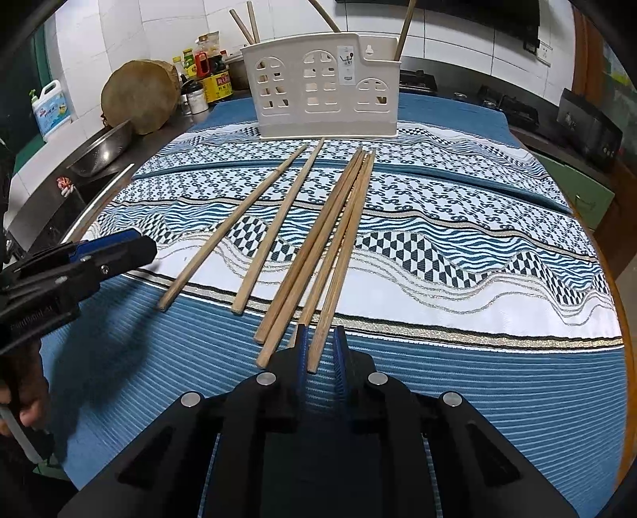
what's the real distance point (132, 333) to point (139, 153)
Approximately 60.1 cm.

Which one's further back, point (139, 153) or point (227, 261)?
Point (139, 153).

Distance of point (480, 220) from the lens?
Approximately 17.9 cm.

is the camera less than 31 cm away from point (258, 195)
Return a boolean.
True

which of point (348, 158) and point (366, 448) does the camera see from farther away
Point (348, 158).

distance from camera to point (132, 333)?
Approximately 14.4 cm.

